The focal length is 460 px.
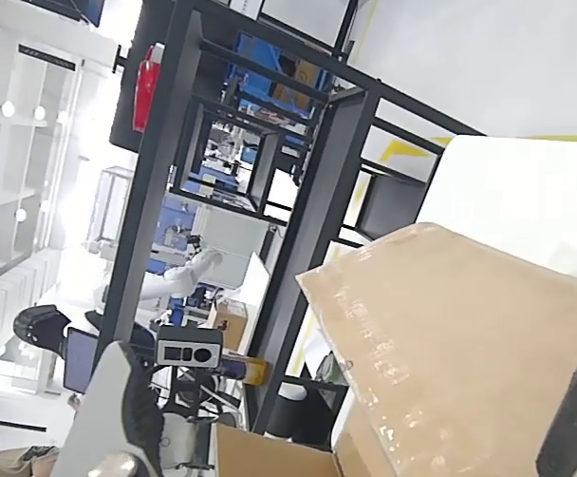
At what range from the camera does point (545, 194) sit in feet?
1.548

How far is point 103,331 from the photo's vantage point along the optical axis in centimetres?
87.5

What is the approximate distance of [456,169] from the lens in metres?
0.687

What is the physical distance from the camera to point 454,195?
670 mm

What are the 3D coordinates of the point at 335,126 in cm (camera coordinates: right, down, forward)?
(9.4, -22.3, 100.6)

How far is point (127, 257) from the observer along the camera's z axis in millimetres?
851

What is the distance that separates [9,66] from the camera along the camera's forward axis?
493.0cm

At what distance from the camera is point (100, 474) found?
8.0 cm

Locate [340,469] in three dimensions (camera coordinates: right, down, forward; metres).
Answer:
(0.041, 0.209, 0.387)

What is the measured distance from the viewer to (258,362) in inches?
40.79

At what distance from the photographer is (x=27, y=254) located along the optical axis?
18.438ft

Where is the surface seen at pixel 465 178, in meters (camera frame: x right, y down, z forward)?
(0.251, -0.082, 0.651)
